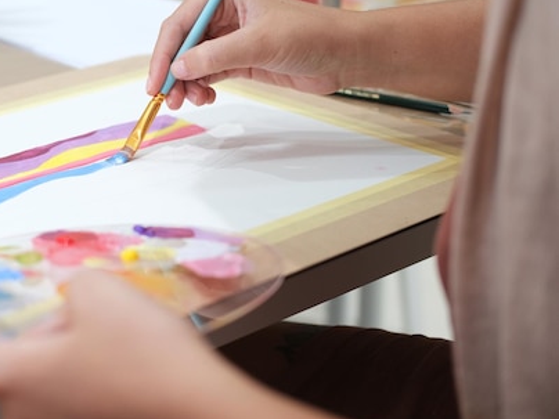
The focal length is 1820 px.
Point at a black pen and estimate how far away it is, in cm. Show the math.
Location: (401, 101)
Edges: (335, 91), (466, 112)
Apparent span = √((466 − 335)² + (112 − 91)²) = 133 px
True span ≈ 9.2 cm
Depth = focal length × true span / apparent span = 1820 × 9.2 / 133 = 125.9 cm
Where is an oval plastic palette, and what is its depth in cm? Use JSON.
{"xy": [33, 291], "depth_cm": 98.8}
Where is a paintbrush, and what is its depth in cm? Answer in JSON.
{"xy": [184, 47], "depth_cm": 122.9}
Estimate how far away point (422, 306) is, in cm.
185.9
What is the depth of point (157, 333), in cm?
93.4
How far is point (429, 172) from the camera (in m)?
1.15
